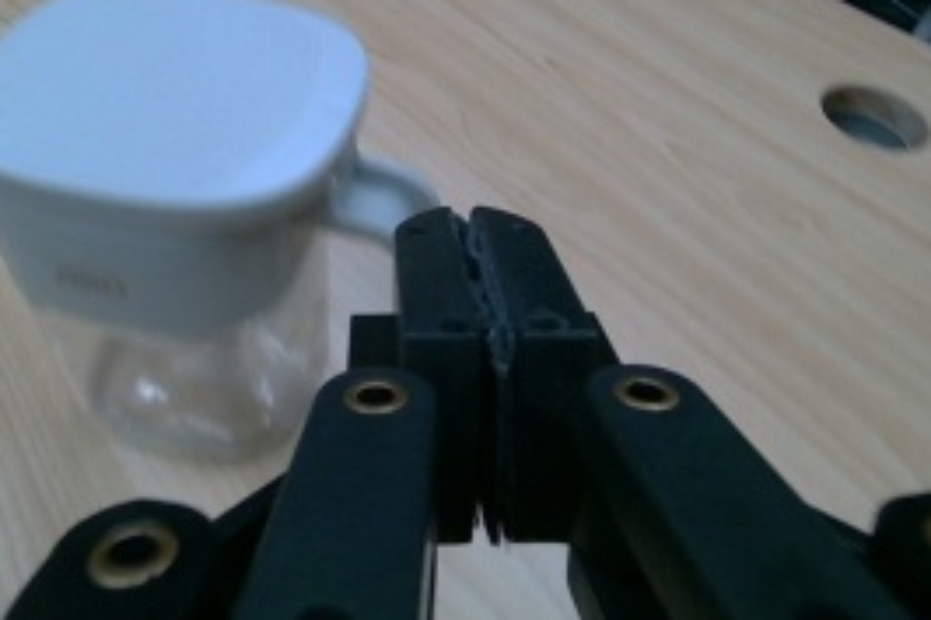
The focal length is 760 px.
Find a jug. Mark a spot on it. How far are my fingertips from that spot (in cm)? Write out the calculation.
Where the fingertips would meet: pixel (458, 261), depth ≈ 11.2 cm
Jug: pixel (166, 201), depth ≈ 14.9 cm
Ahead = object depth - fingertip depth = 14.9 - 11.2 = 3.7 cm
Right of the fingertips ≈ -5.4 cm
Down from the fingertips ≈ -0.9 cm
Distance = √(ahead² + right² + down²) = √(3.7² + (-5.4)² + (-0.9)²) = 6.6 cm
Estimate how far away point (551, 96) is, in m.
0.359
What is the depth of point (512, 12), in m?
0.406
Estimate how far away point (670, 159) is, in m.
0.334
